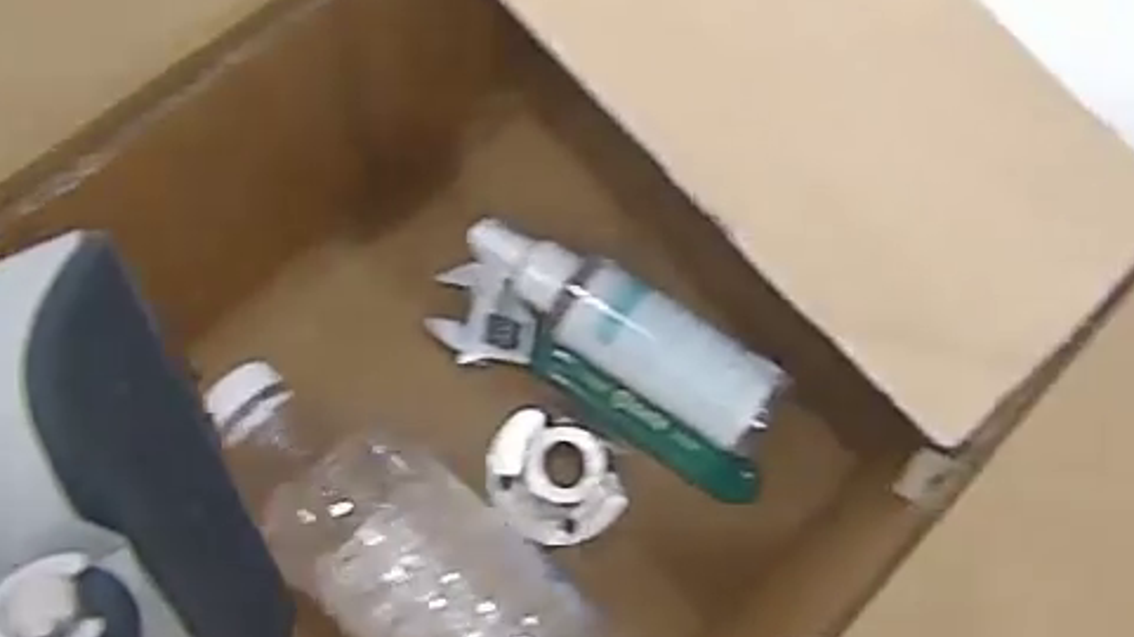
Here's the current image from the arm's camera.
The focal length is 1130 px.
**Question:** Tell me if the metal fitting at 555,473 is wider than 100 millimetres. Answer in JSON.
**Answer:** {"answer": false}

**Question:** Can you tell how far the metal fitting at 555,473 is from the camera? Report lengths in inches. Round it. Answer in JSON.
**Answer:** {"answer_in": 17}

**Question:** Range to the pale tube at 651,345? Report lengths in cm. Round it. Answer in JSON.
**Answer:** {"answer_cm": 44}

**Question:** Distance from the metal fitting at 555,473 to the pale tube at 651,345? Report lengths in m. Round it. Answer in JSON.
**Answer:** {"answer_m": 0.06}

